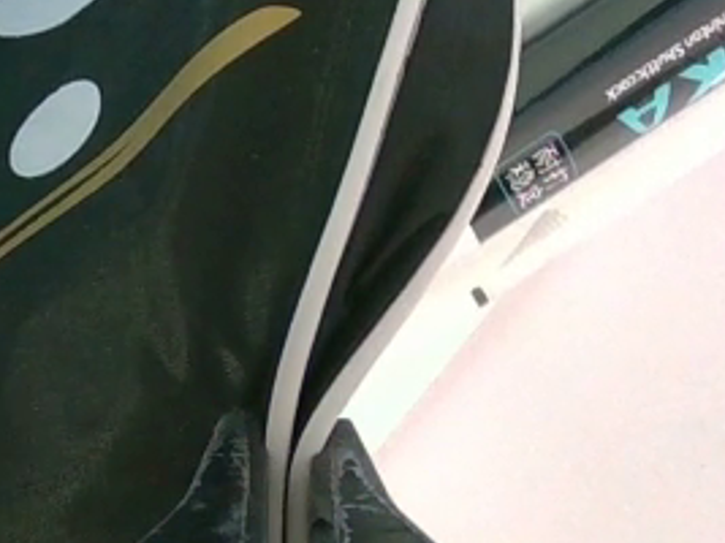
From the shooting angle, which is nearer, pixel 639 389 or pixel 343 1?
pixel 343 1

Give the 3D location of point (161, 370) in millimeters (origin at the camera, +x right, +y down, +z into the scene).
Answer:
(-30, 15, 155)

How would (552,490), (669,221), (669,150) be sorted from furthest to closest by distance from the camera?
(552,490) → (669,221) → (669,150)

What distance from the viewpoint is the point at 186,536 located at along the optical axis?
99mm

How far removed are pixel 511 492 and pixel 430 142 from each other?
2.397 ft

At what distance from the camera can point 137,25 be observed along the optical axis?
0.646 feet

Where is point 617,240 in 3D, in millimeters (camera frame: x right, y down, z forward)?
(170, -20, 720)

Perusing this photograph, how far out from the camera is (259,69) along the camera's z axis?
0.556ft

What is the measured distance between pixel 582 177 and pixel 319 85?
37.6cm

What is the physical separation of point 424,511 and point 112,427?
0.82m

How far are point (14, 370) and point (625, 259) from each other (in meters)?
0.59

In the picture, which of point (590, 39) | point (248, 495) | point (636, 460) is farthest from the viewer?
point (636, 460)

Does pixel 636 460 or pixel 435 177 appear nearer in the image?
pixel 435 177

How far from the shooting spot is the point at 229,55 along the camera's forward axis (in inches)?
6.88

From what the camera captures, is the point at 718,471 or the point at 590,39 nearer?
the point at 590,39

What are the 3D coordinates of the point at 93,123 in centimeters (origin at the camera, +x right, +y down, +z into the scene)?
(-4.9, -2.7, 19.2)

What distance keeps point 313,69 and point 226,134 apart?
0.057ft

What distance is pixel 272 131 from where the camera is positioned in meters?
0.16

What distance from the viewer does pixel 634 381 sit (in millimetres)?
731

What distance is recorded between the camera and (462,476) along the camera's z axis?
2.944ft

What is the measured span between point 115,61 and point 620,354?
0.59m

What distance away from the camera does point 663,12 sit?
1.611ft

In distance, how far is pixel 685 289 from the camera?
686 mm
